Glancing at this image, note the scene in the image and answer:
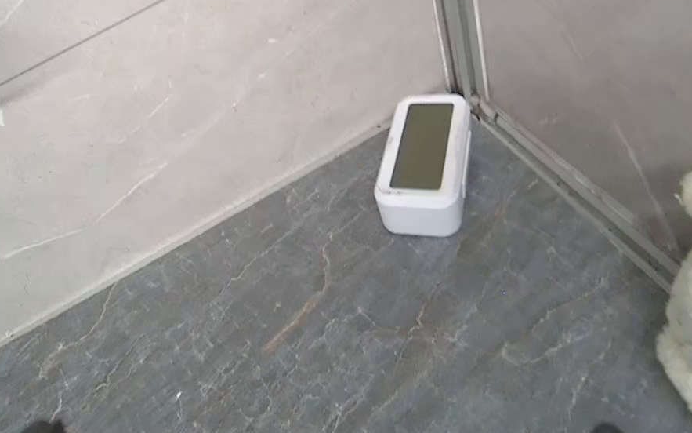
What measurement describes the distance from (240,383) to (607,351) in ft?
0.92

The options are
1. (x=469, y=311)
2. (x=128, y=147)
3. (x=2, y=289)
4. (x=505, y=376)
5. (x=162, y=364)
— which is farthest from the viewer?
(x=2, y=289)

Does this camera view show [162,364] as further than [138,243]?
No

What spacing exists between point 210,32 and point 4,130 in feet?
0.67

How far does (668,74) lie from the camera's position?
0.37 meters

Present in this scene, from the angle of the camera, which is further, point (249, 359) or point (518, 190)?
point (518, 190)

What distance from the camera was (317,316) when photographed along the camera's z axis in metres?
0.47

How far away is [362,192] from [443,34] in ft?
0.66

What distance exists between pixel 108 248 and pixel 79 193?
0.245ft

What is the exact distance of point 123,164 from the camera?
20.65 inches

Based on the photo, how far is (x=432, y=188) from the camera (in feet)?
1.51

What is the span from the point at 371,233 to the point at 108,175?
271 millimetres

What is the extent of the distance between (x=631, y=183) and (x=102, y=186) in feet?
1.65

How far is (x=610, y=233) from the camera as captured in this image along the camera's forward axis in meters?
0.45

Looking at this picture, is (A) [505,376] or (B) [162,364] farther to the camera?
(B) [162,364]

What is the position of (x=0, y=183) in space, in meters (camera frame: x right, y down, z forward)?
(-0.330, -0.031, 0.489)

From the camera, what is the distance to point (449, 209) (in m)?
0.46

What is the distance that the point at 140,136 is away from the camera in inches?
20.33

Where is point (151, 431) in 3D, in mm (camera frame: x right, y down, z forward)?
(-159, 161, 448)

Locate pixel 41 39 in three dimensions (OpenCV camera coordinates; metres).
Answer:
(-0.263, -0.143, 0.429)

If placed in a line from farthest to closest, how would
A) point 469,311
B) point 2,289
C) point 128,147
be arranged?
point 2,289, point 128,147, point 469,311

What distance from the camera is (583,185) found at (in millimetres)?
492

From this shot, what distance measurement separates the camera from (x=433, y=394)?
406 millimetres
